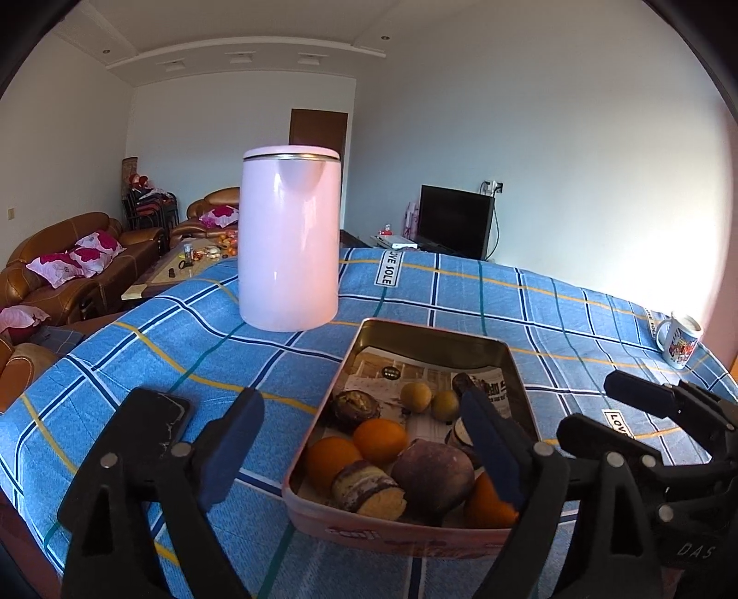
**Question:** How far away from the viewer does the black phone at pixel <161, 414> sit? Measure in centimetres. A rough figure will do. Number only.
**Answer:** 18

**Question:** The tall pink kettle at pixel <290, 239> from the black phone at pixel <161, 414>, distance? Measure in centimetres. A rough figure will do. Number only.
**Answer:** 22

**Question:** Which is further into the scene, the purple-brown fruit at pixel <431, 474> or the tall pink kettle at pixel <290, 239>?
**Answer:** tall pink kettle

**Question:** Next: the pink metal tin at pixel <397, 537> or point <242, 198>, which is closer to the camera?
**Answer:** pink metal tin at pixel <397, 537>

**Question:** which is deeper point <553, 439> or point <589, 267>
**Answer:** point <589, 267>

